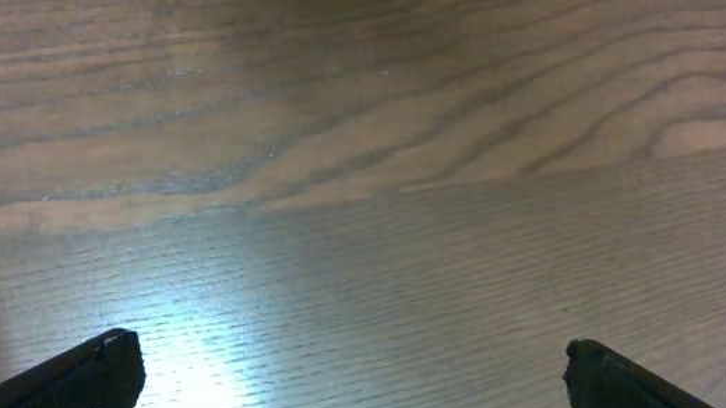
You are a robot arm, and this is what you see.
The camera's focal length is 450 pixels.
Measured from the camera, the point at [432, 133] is 23.7 cm away.
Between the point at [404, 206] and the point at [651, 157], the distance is 14.6 cm.
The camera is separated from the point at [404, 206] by 24.0 cm.
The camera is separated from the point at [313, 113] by 22.6 cm.
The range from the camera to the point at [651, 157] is 26.0 cm.
